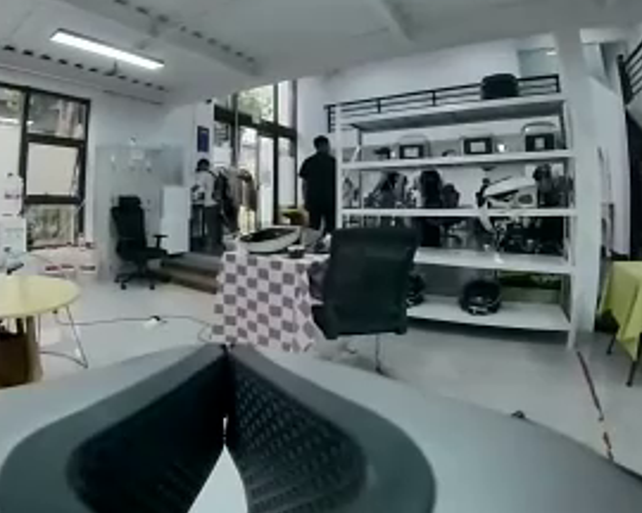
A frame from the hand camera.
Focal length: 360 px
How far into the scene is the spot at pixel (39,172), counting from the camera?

3.79 meters

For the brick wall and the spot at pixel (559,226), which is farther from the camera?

No brick wall in view, so I can't say.

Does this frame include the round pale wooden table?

yes

